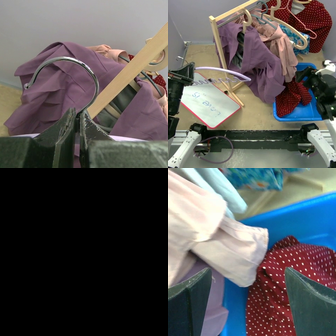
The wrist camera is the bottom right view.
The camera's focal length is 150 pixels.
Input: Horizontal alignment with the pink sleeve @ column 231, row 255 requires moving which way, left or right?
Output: left
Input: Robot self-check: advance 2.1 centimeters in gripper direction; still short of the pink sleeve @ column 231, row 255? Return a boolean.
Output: True
